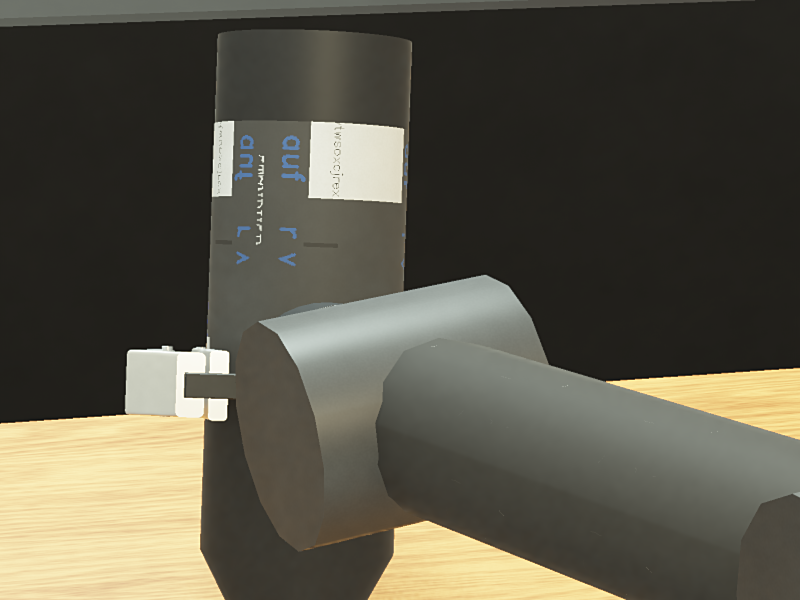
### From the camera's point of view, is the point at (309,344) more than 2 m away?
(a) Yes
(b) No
(b)

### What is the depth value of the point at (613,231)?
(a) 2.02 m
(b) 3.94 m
(a)

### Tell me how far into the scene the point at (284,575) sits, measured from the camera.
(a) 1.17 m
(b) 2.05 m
(a)

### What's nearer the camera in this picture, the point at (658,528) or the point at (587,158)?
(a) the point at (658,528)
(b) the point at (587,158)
(a)

